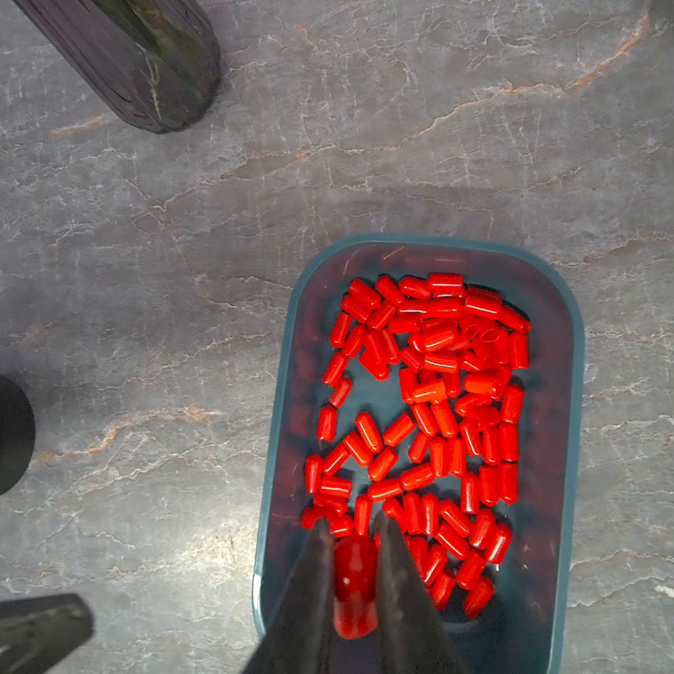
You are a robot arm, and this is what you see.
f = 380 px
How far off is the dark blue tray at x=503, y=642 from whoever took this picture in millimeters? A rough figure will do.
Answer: About 232mm.
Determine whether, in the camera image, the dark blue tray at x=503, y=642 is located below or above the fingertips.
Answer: Below.
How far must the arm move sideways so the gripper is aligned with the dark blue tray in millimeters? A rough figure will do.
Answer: Right by 93mm.
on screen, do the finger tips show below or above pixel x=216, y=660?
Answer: Above.
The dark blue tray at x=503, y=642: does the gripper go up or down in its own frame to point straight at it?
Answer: Down.
